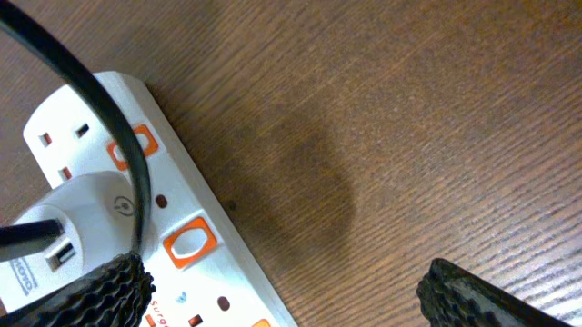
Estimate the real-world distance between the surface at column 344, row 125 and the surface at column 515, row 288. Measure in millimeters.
103 mm
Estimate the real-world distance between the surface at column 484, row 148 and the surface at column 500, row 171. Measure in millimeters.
12 mm
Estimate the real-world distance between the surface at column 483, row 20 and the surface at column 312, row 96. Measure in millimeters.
83 mm
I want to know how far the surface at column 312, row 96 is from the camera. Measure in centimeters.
14.8 cm
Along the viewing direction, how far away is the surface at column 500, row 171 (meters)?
0.128 m
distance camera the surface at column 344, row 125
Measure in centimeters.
14.4 cm
